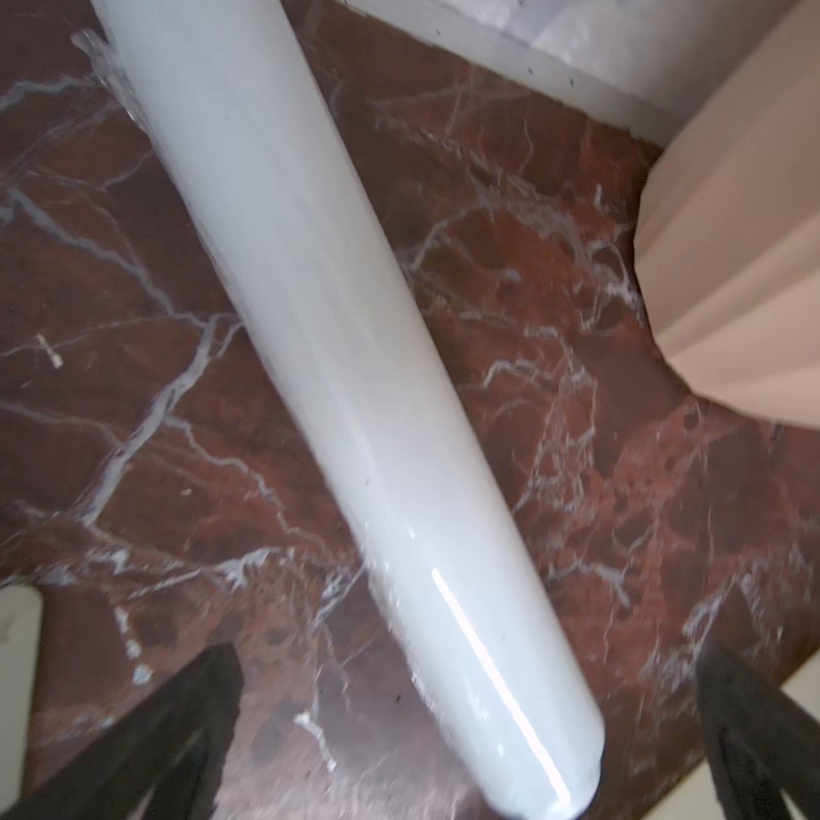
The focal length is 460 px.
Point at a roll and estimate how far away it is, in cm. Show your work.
Pixel: (321, 340)
Endpoints: (296, 426), (441, 360)
Apparent size = √((441 - 296)² + (426 - 360)²) = 159 px
Actual size ≈ 5.4 cm
Distance = focal length × actual size / apparent size = 460 × 5.4 / 159 = 15.6 cm
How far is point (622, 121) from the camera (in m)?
0.250
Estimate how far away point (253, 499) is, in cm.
18.0
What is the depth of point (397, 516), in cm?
15.3
